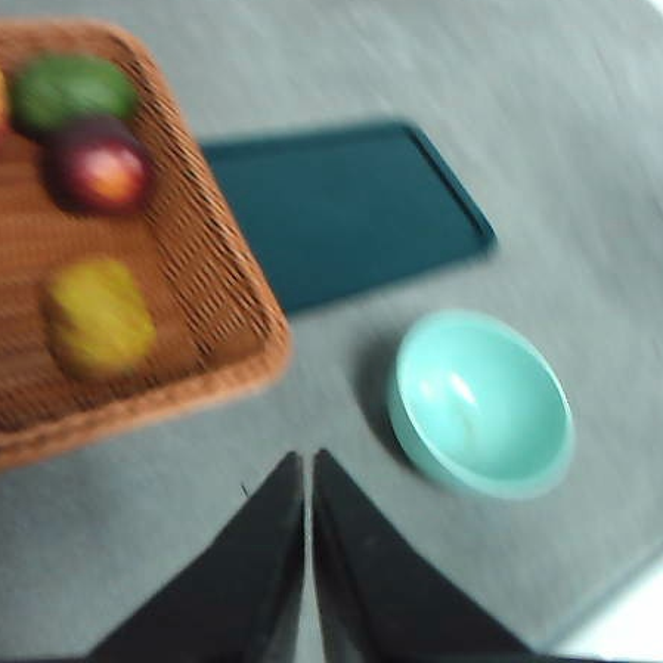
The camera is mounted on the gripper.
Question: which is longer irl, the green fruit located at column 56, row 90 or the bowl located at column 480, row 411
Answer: bowl

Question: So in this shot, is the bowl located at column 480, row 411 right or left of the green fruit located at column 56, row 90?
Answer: right

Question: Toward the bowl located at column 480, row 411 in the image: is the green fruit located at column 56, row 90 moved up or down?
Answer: down

